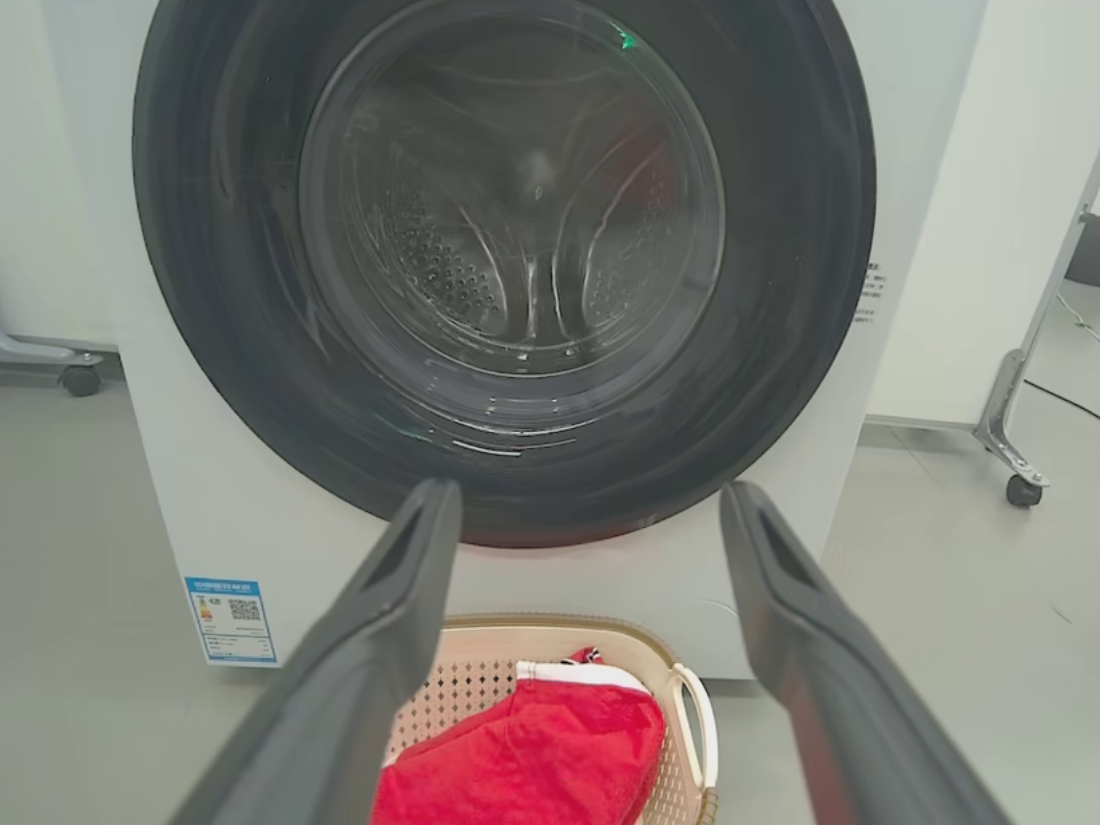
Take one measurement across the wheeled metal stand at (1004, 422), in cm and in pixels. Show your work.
True span ≈ 24.0 cm
Edges: (997, 373), (1018, 506)
Span in pixels = sqrt((1018 - 997)^2 + (506 - 373)^2) = 135 px
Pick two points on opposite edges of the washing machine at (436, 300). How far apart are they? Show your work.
True span ≈ 55.8 cm
Edges: (114, 300), (896, 300)
Span in pixels = 896 - 114 = 782 px
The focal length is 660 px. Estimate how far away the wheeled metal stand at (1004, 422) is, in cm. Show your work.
Distance from the camera = focal length * true span / span in pixels = 660 * 24.0 / 135 = 117.3 cm
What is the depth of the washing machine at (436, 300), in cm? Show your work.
Distance from the camera = focal length * true span / span in pixels = 660 * 55.8 / 782 = 47.1 cm
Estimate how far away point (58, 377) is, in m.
1.157
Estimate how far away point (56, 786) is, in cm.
52.4
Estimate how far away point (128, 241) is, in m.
0.430
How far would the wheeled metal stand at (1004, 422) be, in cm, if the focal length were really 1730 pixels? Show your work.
Distance from the camera = focal length * true span / span in pixels = 1730 * 24.0 / 135 = 307.6 cm
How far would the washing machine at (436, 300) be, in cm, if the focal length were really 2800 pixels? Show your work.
Distance from the camera = focal length * true span / span in pixels = 2800 * 55.8 / 782 = 199.8 cm
